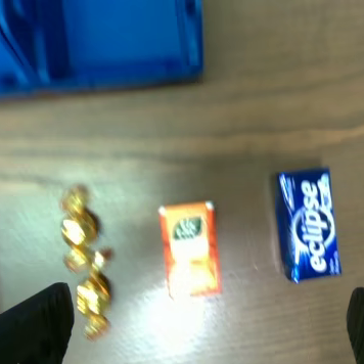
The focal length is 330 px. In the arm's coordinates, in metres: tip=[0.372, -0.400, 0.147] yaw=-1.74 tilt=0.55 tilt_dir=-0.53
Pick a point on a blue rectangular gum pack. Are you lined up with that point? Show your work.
Blue rectangular gum pack: pixel (310, 225)
Spot straight below the gripper: (173, 244)
Offset right in the picture ≈ 0.095 m
Offset up in the picture ≈ 0.015 m
Picture right, in the arm's axes = (cos(yaw), sin(yaw)) = (cos(-1.74), sin(-1.74)) = (-0.168, -0.986)
Picture up, in the arm's axes = (-sin(yaw), cos(yaw)) = (0.986, -0.168)
Move = offset right × picture right + offset up × picture up = 0.095 × (-0.168, -0.986) + 0.015 × (0.986, -0.168) = (-0.001, -0.096) m
Goal = tip + move = (0.372, -0.400) + (-0.001, -0.096) = (0.371, -0.496) m
Length of the move = √((-0.001)² + (-0.096)²) = 0.096 m
Lined up (within 0.02 m)? 0.096 ≥ 0.02, so no
